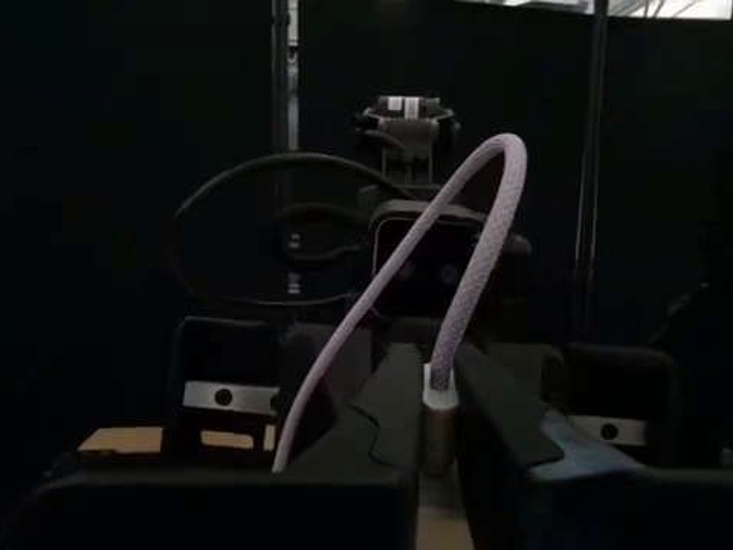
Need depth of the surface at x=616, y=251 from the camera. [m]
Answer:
Roughly 1.327m from the viewpoint.
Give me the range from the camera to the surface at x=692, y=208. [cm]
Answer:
Its depth is about 133.8cm.
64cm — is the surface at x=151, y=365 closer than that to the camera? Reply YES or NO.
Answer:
NO
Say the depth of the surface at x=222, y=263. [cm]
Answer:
112.9cm.
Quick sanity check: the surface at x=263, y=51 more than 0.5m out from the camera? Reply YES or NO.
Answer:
YES
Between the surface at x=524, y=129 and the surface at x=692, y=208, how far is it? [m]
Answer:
It's about 0.539m.
